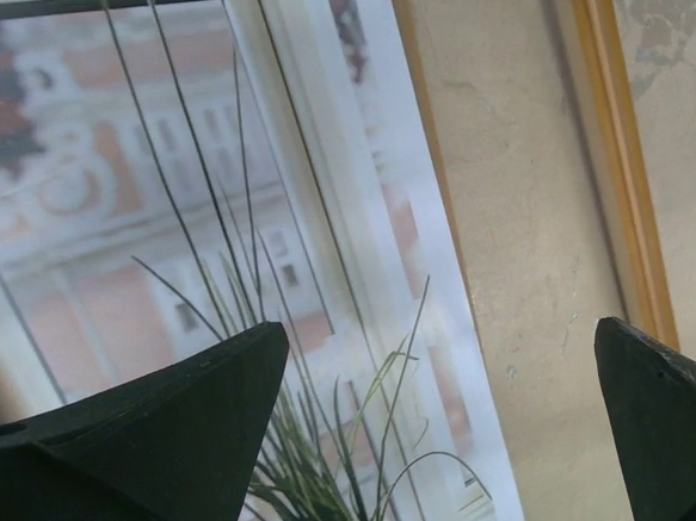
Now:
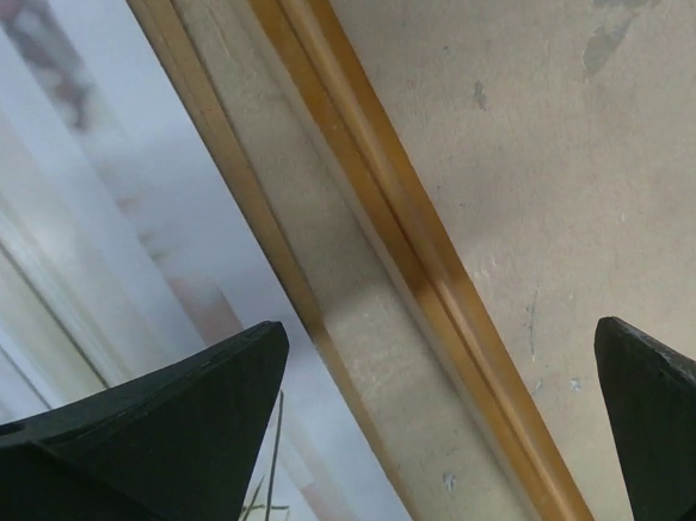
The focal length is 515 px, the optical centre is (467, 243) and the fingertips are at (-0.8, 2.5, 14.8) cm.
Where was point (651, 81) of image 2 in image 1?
[665, 116]
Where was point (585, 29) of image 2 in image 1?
[628, 74]
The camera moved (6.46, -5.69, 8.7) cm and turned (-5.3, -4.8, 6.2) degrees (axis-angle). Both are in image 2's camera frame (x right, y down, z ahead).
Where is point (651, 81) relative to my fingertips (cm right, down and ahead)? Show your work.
Same point in image 1: (665, 116)
Lens distortion: small
Corrected for the turn = (665, 116) rotated by (5.3, 4.8, -6.2) degrees = (704, 34)
Parallax in x = 704 − 651 = 53 px
Pixels from centre = 704 − 467 = 237 px
Depth = (focal length × move right − pixels from centre × move ahead) ÷ parallax = (515 × 6.46 − 237 × 8.7) ÷ 53 = (3326.9 − 2061.9) ÷ 53 = 1265 ÷ 53 = 23.9 cm
Right of the camera = (x − centre x) × depth ÷ focal length = (651 − 467) × 23.9 ÷ 515 = 8.5 cm
Down from the camera = (y − centre y) × depth ÷ focal length = (81 − 243) × 23.9 ÷ 515 = -7.5 cm
From the fingertips = (right, down, depth) − fingertips = (8.5, -7.5, 23.9) − (-0.8, 2.5, 14.8) = (9.3, -10.0, 9.1) cm
Is that point where the fingertips would close? no
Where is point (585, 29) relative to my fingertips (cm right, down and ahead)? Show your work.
Same point in image 1: (628, 74)
Lens distortion: small
Corrected for the turn = (628, 74) rotated by (5.3, 4.8, -6.2) degrees = (660, -7)
Parallax in x = 660 − 585 = 75 px
Pixels from centre = 660 − 467 = 193 px
Depth = (focal length × move right − pixels from centre × move ahead) ÷ parallax = (515 × 6.46 − 193 × 8.7) ÷ 75 = (3326.9 − 1679.1) ÷ 75 = 1647.8 ÷ 75 = 22.0 cm
Right of the camera = (x − centre x) × depth ÷ focal length = (585 − 467) × 22.0 ÷ 515 = 5.0 cm
Down from the camera = (y − centre y) × depth ÷ focal length = (29 − 243) × 22.0 ÷ 515 = -9.1 cm
From the fingertips = (right, down, depth) − fingertips = (5.0, -9.1, 22.0) − (-0.8, 2.5, 14.8) = (5.8, -11.6, 7.2) cm
Is that point where the fingertips would close? no
